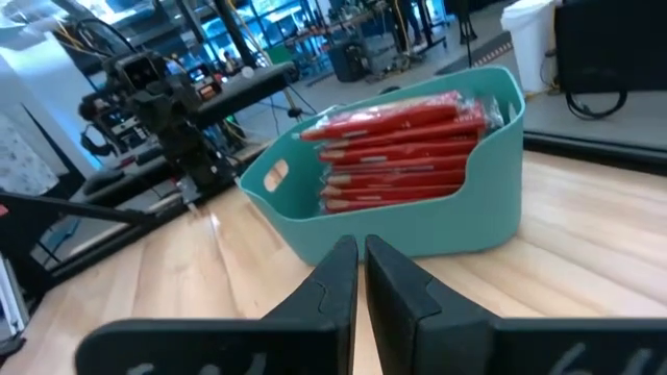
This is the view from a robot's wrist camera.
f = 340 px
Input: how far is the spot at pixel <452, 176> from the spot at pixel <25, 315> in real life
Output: 27.7 inches
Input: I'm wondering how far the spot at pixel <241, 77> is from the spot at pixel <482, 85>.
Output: 35.3 inches
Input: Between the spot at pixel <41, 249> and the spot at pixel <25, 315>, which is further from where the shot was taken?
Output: the spot at pixel <41, 249>
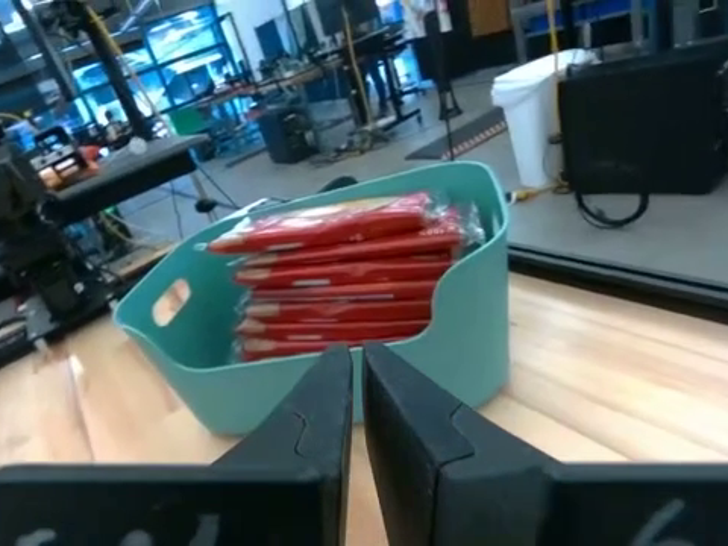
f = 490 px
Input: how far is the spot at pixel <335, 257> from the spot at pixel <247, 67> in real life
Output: 203.0 inches
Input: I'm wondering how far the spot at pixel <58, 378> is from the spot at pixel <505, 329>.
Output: 19.4 inches
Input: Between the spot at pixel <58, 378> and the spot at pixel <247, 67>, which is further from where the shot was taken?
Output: the spot at pixel <247, 67>
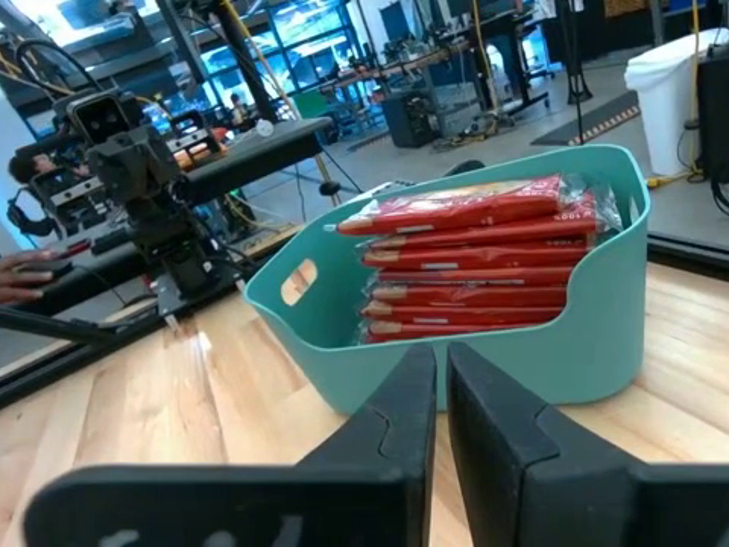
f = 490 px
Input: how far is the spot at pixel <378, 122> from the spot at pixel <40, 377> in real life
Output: 203.5 inches
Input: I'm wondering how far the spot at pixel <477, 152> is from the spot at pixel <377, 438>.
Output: 162.9 inches
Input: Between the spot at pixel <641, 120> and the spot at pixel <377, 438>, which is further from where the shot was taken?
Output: the spot at pixel <641, 120>
